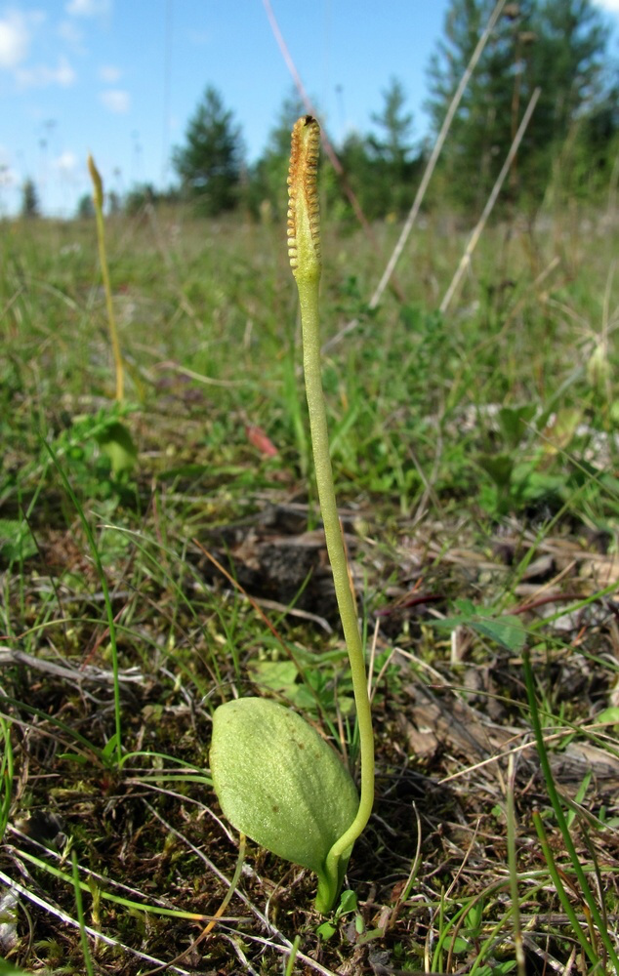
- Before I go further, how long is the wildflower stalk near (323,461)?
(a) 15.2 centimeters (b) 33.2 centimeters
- a
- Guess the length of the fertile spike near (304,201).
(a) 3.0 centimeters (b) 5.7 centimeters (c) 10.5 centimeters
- a
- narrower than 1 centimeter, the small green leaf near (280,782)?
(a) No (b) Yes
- a
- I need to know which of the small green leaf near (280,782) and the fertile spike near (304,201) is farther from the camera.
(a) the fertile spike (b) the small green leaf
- b
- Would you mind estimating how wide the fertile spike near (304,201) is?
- 0.5 centimeters.
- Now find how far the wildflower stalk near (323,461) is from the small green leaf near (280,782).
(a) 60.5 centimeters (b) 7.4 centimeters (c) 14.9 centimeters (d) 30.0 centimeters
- b
